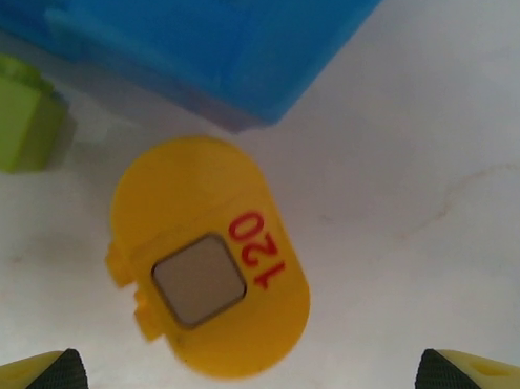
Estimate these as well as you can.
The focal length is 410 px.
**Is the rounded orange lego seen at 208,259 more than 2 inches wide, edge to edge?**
Nope

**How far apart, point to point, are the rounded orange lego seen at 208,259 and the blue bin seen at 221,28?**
2.1 inches

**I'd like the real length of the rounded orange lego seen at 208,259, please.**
2.4 inches

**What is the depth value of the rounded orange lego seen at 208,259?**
3.9 inches

